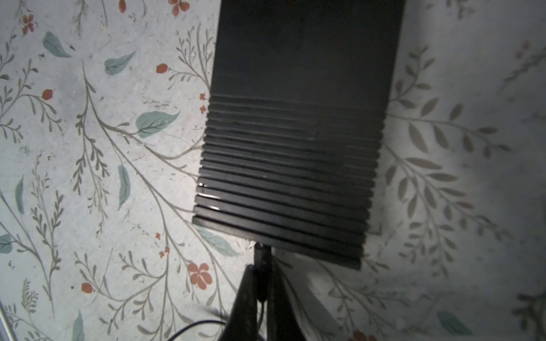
Q: distance between pixel 134,42 and pixel 425,288 (inches)? A rough figure will do. Number only.
8
Which one is closer to the lens, pixel 40,15 or the small black plug at 263,258, in this image?
small black plug at 263,258
I need to know which is nearer the camera, pixel 134,42 or pixel 412,274.
pixel 412,274
What depth does the camera see pixel 482,10 at (inches)? A rough figure will do. Number only.
3
Give me the depth of pixel 425,288. [inches] A rough figure will do. Number only.
3
How far off is pixel 259,47 from whoever took this picture (inches)? A rough figure will do. Number only.
3
